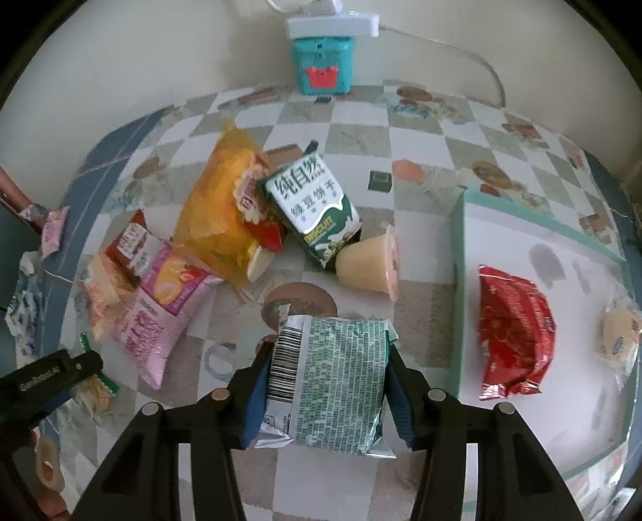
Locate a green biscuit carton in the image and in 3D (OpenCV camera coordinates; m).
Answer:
[317,200], at (-0.005, -0.050, 0.145)

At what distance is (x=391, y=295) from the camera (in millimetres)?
143

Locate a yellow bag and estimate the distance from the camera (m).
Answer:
(221, 209), 0.132 m

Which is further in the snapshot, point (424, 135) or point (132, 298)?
point (424, 135)

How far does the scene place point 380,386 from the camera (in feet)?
0.308

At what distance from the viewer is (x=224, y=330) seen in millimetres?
166

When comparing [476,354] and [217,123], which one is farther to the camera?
[217,123]

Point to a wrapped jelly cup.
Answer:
(618, 333)

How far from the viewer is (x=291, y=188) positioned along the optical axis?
137mm

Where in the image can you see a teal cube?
[323, 64]

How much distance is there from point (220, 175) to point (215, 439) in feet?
0.469

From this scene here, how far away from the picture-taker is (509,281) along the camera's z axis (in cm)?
12.8

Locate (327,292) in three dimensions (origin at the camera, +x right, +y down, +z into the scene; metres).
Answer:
(0.002, 0.007, 0.172)

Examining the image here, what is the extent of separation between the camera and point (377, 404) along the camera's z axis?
91 millimetres

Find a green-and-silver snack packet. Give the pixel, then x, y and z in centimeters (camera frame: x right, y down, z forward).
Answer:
(341, 373), at (0.7, 3.7, 9.6)

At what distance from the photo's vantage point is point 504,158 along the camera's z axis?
0.214 meters

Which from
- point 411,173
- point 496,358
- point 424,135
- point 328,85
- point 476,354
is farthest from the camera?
point 328,85

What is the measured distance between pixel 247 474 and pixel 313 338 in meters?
0.124

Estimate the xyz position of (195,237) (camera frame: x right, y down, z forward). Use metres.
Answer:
(-0.076, -0.027, 0.129)

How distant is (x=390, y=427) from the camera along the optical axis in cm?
13.7

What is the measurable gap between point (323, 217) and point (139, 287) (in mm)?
139

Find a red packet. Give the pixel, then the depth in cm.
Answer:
[518,333], 11.5 cm

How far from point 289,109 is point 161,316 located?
0.924 ft
